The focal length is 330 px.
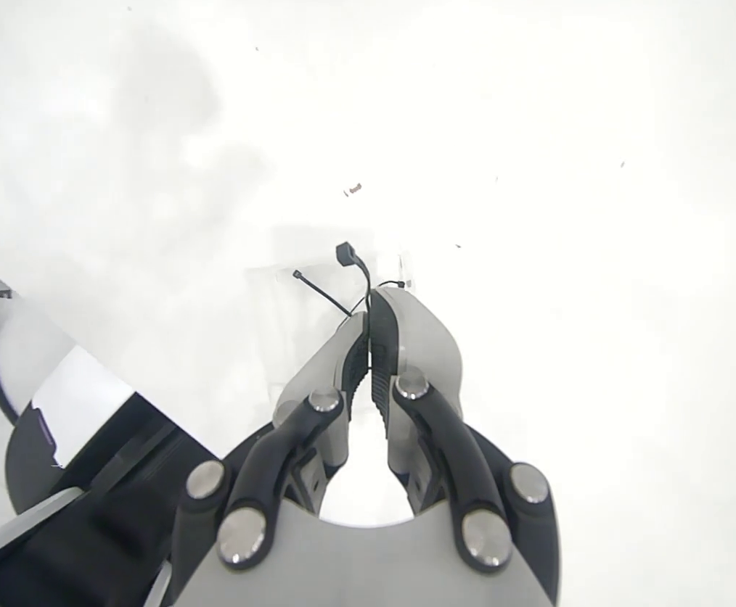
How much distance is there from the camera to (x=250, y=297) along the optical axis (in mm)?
224

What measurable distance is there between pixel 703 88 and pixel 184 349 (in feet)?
1.22

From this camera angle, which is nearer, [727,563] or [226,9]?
[226,9]

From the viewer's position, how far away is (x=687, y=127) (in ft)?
0.65

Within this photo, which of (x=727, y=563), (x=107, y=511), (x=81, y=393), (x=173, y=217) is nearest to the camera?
(x=173, y=217)

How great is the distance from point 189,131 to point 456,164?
172 mm

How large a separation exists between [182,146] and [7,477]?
0.81 metres

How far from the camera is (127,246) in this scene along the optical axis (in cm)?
22.1

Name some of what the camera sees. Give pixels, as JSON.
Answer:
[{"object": "thin black zip tie", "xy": [324, 294]}]

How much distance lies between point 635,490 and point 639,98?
0.869ft

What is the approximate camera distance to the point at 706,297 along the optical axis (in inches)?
8.32

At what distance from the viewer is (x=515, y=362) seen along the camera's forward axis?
0.734ft

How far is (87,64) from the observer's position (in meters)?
0.20

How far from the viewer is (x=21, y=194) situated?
21.7cm

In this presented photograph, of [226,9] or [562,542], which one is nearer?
[226,9]

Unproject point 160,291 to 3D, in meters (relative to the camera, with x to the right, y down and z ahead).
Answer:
(-0.145, -0.008, 0.225)

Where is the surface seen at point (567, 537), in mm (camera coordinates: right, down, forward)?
(151, 178, 243)

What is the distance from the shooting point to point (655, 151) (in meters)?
0.20
